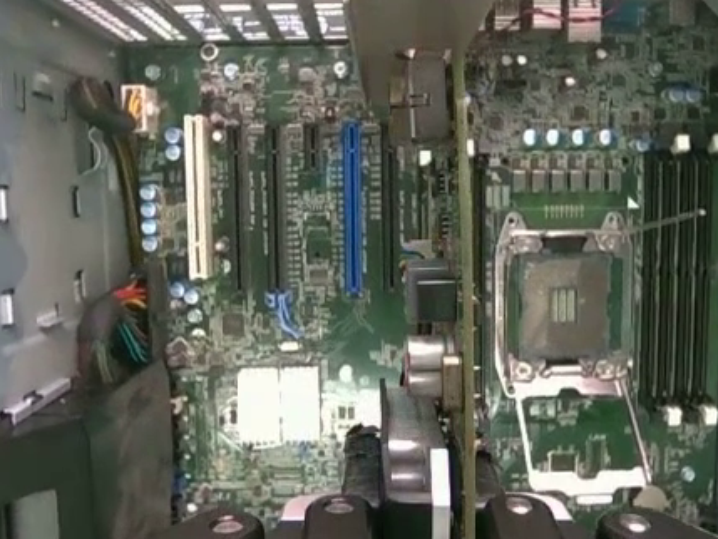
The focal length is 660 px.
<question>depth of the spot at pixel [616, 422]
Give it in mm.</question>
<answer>366 mm</answer>
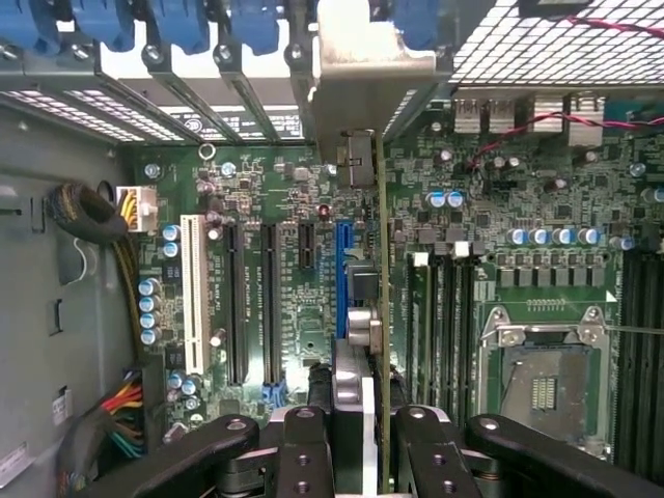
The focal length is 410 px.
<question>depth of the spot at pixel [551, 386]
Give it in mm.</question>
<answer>235 mm</answer>
